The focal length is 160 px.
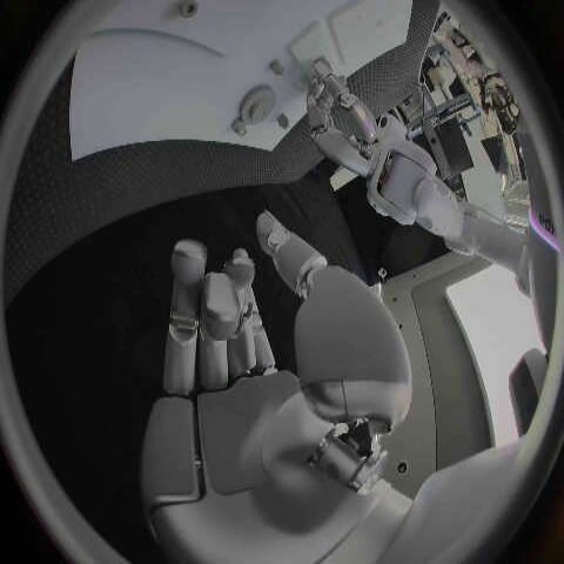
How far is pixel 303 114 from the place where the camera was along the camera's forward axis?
10.81 inches

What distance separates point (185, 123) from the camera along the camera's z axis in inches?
5.71

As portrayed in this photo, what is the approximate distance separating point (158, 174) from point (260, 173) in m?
0.323

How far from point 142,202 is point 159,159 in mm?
82

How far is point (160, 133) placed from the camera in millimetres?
129

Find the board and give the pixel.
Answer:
(153, 82)

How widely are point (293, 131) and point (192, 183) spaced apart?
0.257 m

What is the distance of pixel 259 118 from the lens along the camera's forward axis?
0.637 feet

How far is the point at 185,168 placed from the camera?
0.727ft

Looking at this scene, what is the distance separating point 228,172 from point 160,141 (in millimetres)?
203

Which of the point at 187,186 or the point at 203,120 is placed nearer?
the point at 203,120

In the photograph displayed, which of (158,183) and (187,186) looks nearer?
(158,183)

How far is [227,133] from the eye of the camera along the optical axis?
0.214 meters

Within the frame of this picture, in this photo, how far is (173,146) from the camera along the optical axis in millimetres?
164

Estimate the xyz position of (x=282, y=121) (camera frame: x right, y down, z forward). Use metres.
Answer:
(0.010, -0.246, 0.245)

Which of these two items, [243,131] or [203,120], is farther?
[243,131]

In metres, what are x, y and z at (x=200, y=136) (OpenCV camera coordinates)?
(-0.116, -0.174, 0.183)

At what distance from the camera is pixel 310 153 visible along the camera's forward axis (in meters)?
0.520
